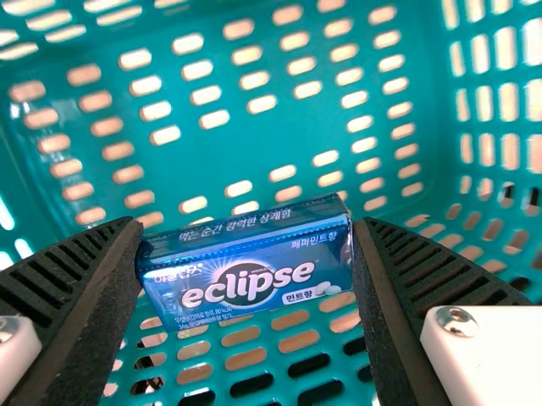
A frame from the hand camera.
The distance between the lens and the spot at <125, 305> is 10.2 cm.
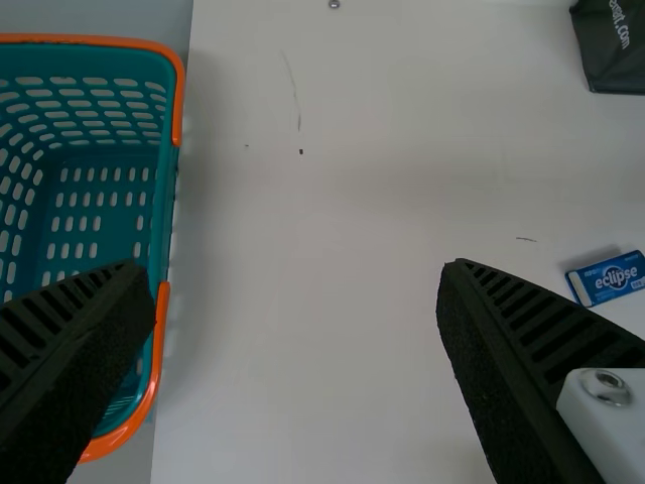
The distance between the lens and the spot at <72, 227> is 51.4 cm.
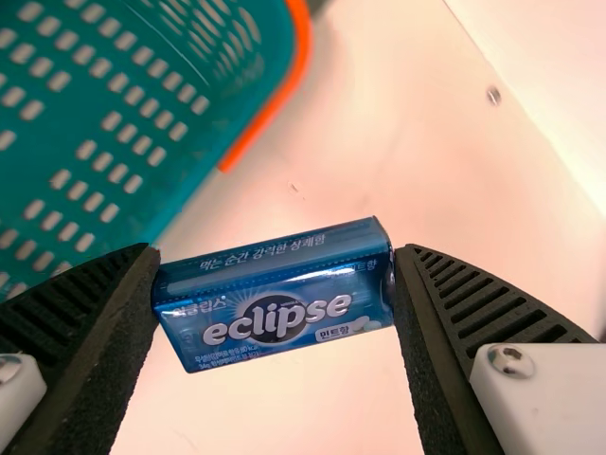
The distance between the lens and the spot at <246, 86> is 25.0 cm.
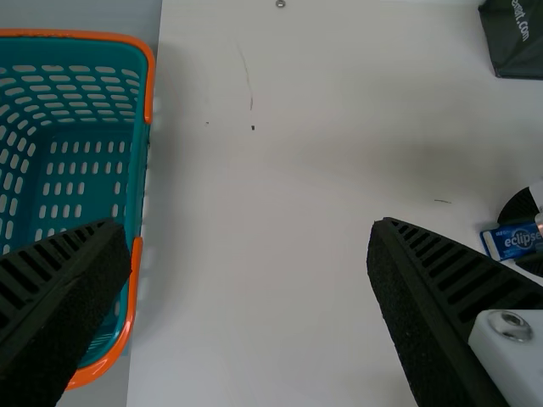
The distance between the lens and the spot at <394, 71> is 46.4 cm.
